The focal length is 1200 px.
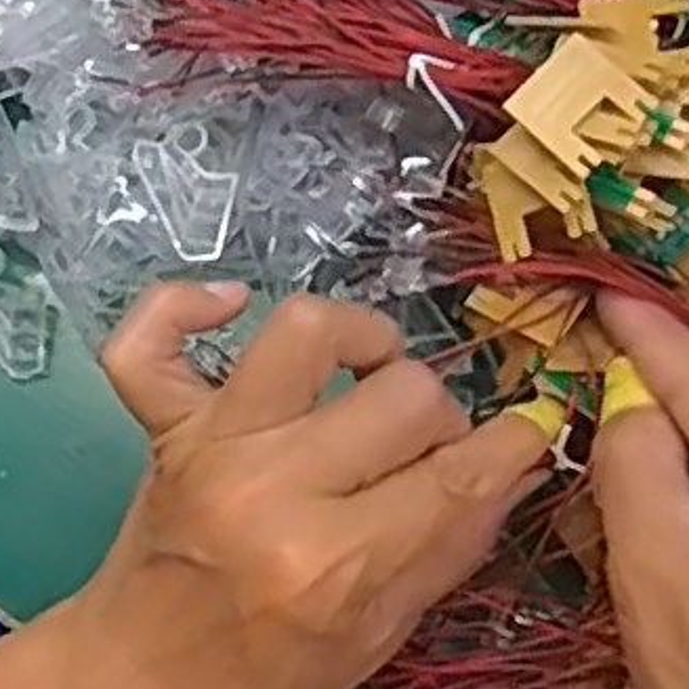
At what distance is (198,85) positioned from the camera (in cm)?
33.2

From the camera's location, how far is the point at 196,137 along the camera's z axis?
337 mm

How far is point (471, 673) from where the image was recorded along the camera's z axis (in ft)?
1.047

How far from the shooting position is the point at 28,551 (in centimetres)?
34.5

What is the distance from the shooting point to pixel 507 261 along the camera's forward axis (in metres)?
0.295

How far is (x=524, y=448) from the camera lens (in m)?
0.295

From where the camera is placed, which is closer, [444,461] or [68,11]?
[444,461]

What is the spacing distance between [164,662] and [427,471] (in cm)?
7.5

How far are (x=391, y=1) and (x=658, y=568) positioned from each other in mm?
159

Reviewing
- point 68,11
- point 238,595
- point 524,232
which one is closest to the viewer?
point 238,595

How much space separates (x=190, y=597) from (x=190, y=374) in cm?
5.1

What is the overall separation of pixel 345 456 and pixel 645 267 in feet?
0.307

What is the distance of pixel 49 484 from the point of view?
349 millimetres

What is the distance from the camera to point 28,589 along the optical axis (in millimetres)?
343

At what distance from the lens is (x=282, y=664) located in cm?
27.3

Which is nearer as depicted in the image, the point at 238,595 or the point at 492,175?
the point at 238,595

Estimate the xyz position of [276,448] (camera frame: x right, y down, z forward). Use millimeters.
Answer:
(-15, 23, 270)

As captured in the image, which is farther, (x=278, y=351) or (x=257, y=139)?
(x=257, y=139)

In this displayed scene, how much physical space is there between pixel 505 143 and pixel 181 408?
10.0 cm

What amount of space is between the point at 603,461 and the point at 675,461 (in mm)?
16

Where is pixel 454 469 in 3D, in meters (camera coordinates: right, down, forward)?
(0.025, 0.029, 0.281)

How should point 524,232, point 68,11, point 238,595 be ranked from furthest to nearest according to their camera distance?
point 68,11 > point 524,232 > point 238,595

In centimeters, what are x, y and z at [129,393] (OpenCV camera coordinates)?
(-5.0, 1.1, 27.8)
